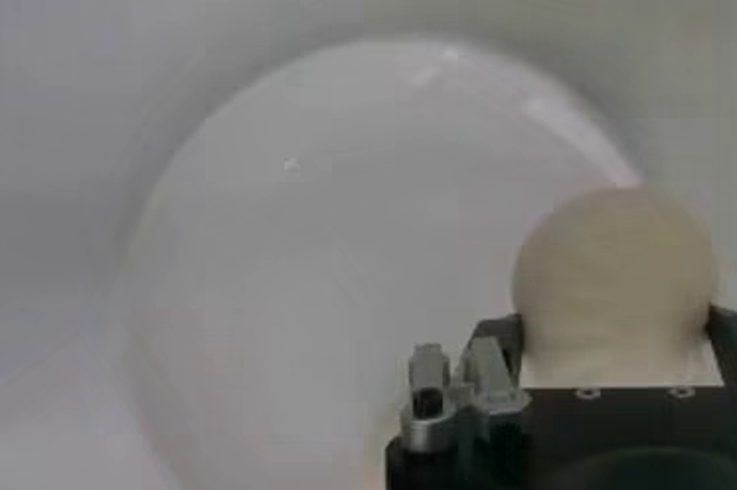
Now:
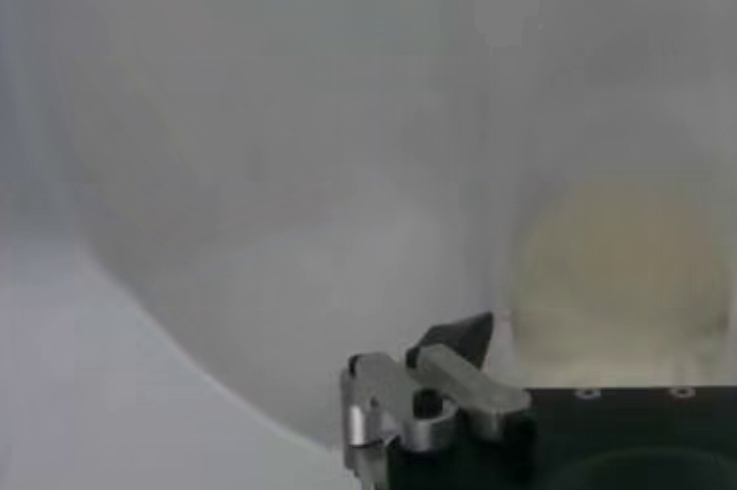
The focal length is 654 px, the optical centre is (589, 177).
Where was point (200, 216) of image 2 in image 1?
[192, 406]
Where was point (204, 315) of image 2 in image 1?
[185, 463]
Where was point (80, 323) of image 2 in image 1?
[110, 464]
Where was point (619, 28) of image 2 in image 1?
[446, 304]
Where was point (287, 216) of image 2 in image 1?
[240, 407]
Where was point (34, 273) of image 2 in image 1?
[91, 434]
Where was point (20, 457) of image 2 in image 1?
out of view
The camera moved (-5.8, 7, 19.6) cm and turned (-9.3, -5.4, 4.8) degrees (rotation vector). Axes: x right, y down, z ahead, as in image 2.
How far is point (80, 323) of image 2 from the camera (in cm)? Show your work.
In image 1: (110, 464)
Lens distortion: too large to triangulate
Depth ≈ 19.5 cm
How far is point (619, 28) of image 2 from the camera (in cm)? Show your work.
In image 1: (446, 304)
Lens distortion: small
Corrected for the turn = (446, 304) rotated by (9.3, 5.4, -4.8) degrees = (518, 204)
Disparity in y = 204 - 28 = 176 px
Pixels from centre = 204 - 177 = 27 px
Depth = (focal length * move down - pixels from centre * move ahead) / disparity = (654 * 7 - 27 * 19.6) / 176 = (4578 - 529.2) / 176 = 4048.8 / 176 = 23.0 cm
